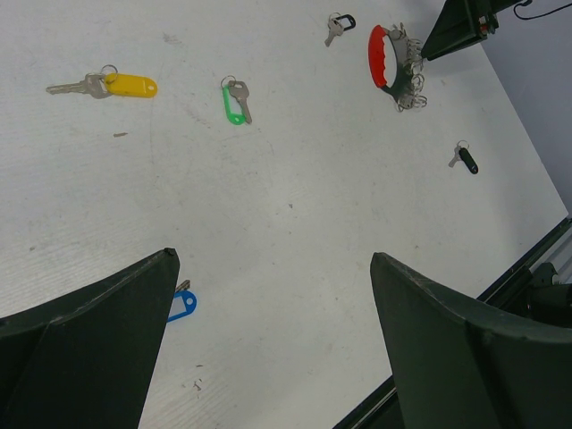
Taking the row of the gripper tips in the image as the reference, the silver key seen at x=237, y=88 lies above it.
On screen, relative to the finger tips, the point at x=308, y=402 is lower.
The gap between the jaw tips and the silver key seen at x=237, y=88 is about 30 cm.
